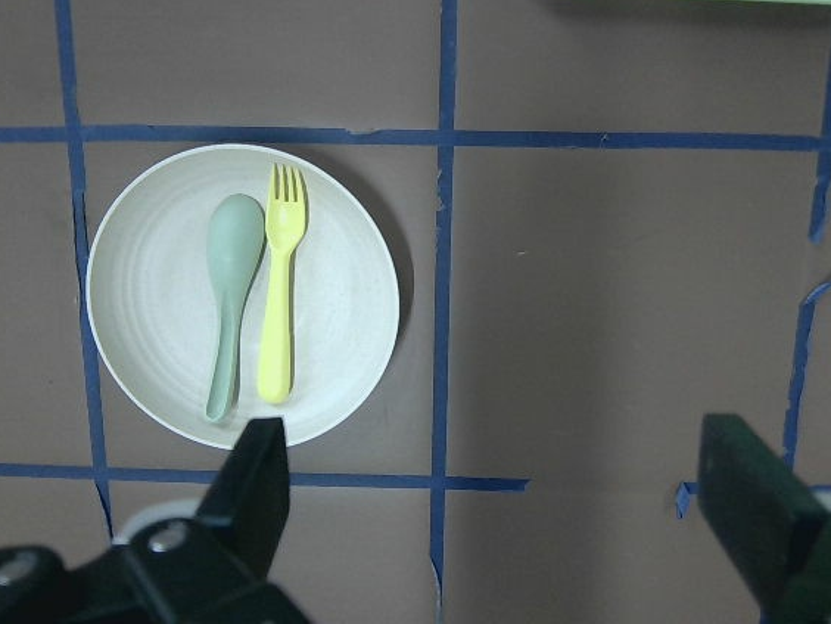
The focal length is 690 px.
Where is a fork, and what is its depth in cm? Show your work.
Position in the image: (276, 283)
Opposite edges: (269, 403), (291, 168)
Size in pixels = √((291 - 269)² + (403 - 168)²) = 236 px
Real size ≈ 15.4 cm
Distance = focal length × real size / size in pixels = 690 × 15.4 / 236 = 45.0 cm
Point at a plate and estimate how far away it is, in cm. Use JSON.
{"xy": [151, 300], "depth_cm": 45.4}
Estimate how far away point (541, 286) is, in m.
0.453
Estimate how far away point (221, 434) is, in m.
0.460
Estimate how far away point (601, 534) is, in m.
0.487
